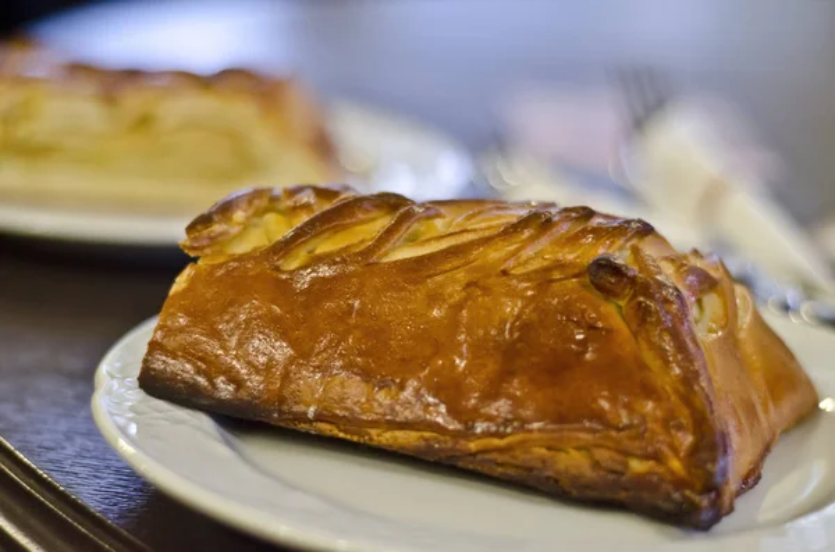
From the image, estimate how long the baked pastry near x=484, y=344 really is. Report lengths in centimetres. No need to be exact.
14 cm
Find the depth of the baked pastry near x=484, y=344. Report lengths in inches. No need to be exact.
12 in
